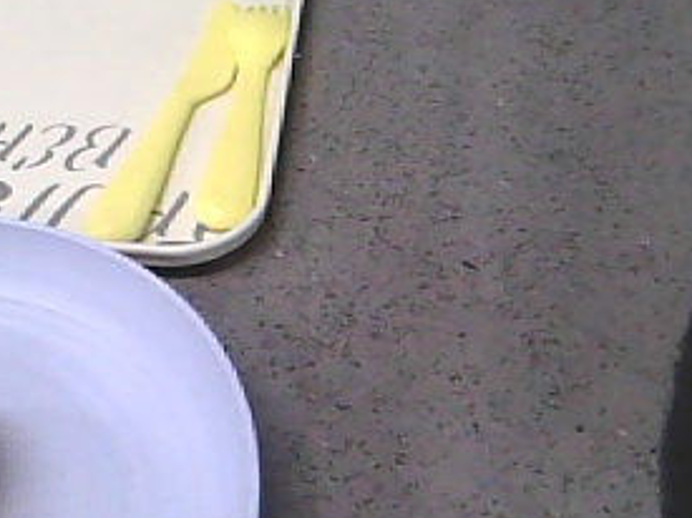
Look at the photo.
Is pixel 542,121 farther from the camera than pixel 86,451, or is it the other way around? pixel 542,121
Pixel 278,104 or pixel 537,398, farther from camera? pixel 278,104
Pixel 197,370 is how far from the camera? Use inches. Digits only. 14.3
